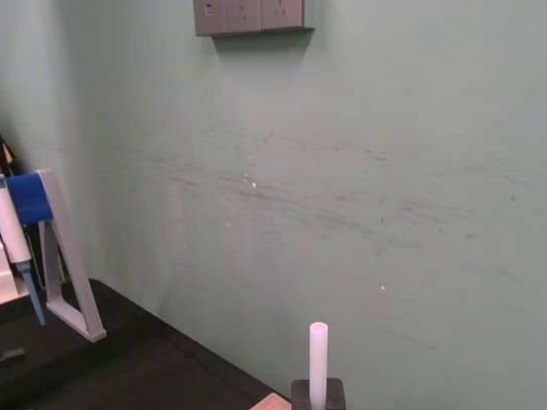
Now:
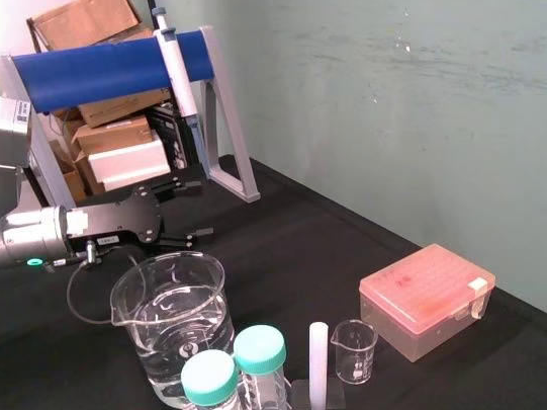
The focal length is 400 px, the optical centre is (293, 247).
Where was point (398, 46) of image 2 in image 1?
[246, 181]
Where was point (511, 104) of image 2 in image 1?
[340, 241]
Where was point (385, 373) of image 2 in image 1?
out of view
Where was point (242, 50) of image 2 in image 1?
[99, 162]
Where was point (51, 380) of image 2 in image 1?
out of view
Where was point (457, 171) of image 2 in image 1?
[304, 292]
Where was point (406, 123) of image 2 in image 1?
[258, 247]
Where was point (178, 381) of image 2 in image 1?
out of view
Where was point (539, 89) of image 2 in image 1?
[359, 231]
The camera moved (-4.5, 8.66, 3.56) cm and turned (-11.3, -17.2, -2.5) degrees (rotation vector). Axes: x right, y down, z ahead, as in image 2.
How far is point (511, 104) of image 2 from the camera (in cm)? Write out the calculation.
Match in image 1: (340, 241)
Lens distortion: small
With the camera's turn undone = (340, 241) rotated by (11.3, 17.2, 2.5) degrees = (476, 161)
Shift in y = 161 − 104 = 57 px
Pixels from centre = 161 − 247 = -86 px
Depth = (focal length × move down − pixels from centre × move ahead) / shift = (400 × 8.66 − (-86) × 3.56) / 57 = (3464 − (-306.16)) / 57 = 3770.16 / 57 = 66.1 cm
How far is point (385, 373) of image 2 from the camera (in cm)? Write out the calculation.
Match in image 1: out of view, so can't triangulate
Depth by eye ≈ 38.6 cm
